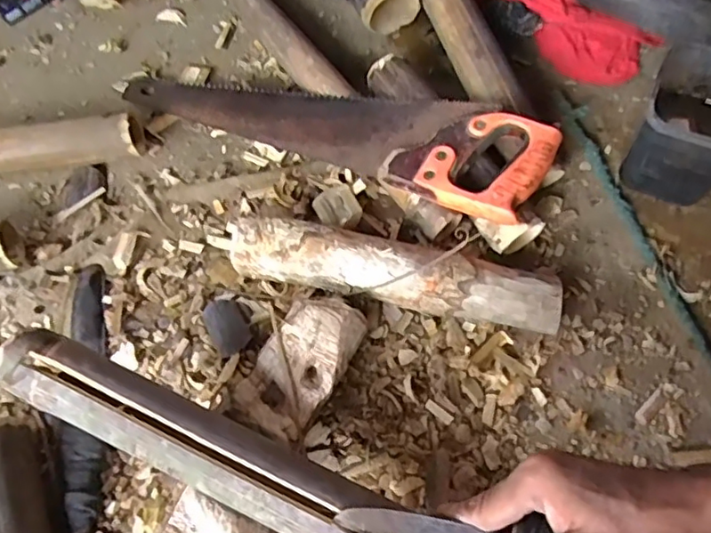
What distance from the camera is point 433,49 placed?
0.749 m

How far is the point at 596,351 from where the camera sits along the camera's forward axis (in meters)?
0.577

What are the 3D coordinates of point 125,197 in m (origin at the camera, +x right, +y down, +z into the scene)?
(-0.256, -0.077, 0.661)

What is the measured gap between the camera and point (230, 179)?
0.664 meters

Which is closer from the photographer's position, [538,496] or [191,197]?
[538,496]

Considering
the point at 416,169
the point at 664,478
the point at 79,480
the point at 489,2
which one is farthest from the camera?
the point at 489,2

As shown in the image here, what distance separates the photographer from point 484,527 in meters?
0.379

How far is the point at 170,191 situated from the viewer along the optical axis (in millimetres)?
665

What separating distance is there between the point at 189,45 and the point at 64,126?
0.695 ft

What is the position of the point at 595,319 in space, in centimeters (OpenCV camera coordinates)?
(23.8, 5.3, 59.0)

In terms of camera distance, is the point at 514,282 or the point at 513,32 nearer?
the point at 514,282

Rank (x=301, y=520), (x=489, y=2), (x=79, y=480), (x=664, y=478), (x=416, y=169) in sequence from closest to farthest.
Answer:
(x=664, y=478) → (x=301, y=520) → (x=79, y=480) → (x=416, y=169) → (x=489, y=2)

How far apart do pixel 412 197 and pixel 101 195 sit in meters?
0.343

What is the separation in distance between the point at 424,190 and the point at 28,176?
1.480ft

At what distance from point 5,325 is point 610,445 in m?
0.590

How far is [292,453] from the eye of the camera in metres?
0.470

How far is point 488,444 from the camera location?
0.541 metres

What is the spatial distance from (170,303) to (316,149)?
222 mm

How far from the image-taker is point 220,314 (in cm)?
58.8

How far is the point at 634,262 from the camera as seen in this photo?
0.613 meters

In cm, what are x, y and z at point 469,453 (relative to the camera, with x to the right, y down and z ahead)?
(10.2, 16.8, 53.6)

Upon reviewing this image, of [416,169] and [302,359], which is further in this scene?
[416,169]

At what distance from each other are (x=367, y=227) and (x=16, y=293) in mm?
362
